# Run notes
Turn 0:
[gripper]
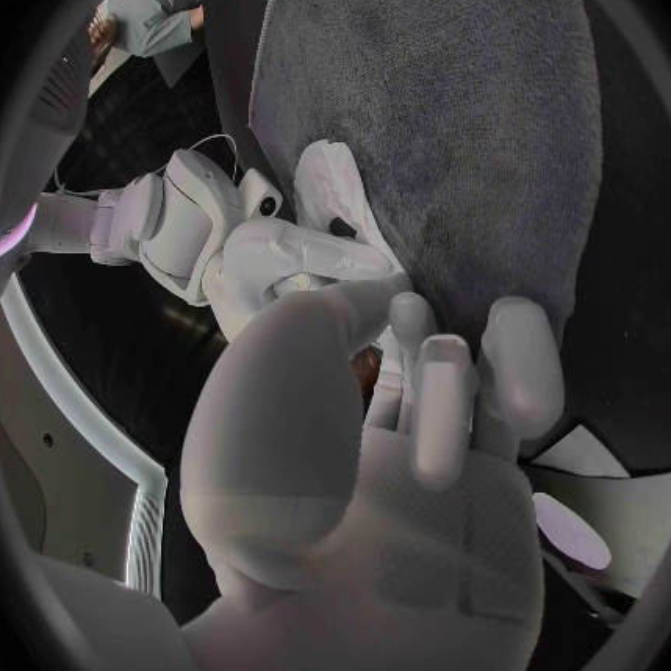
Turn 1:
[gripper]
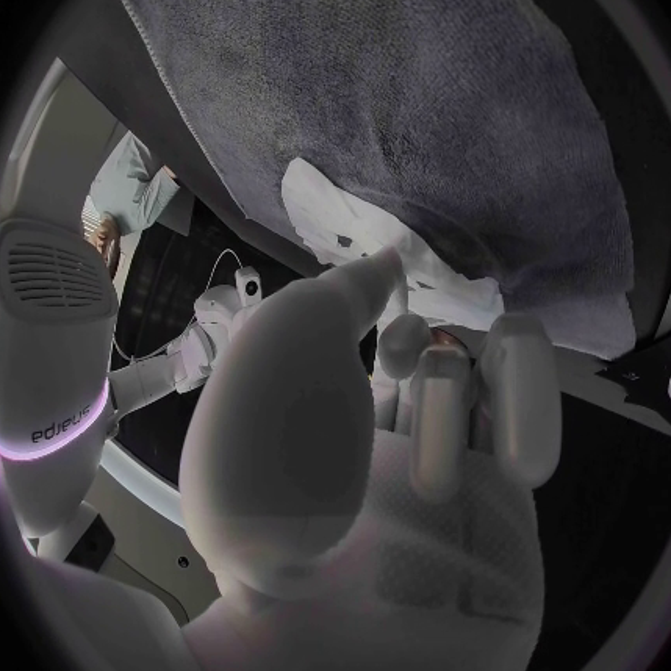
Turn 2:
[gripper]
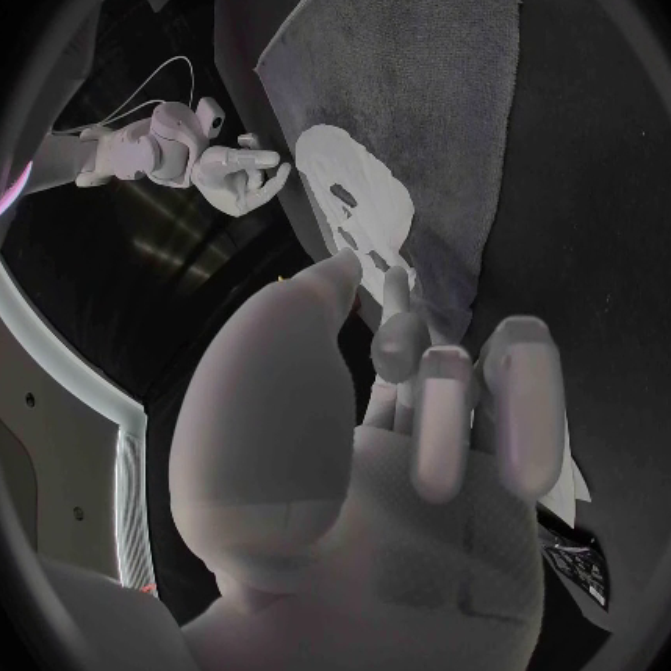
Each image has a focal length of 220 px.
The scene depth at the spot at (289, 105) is 19.0cm.
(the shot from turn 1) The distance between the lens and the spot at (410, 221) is 10.4cm.
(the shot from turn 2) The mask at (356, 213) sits 21.5cm from the camera.
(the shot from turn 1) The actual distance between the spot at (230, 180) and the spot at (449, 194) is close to 21.0cm.
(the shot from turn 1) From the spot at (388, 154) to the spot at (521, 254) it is 6.8cm.
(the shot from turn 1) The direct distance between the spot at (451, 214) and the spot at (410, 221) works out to 2.9cm.
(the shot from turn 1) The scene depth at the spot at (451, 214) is 7.8cm.
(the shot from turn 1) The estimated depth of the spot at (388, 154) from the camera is 7.1cm.
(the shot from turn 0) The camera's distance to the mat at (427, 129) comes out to 5.9cm.
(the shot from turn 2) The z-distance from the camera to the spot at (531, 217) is 6.3cm.
